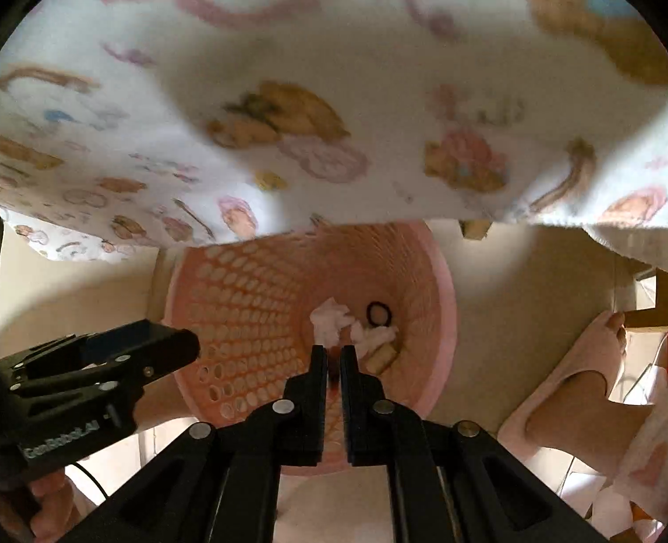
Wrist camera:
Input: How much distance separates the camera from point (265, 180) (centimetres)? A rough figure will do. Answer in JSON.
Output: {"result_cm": 9}
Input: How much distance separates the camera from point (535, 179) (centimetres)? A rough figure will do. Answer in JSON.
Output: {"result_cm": 6}
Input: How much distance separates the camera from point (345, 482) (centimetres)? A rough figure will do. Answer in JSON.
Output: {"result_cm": 34}
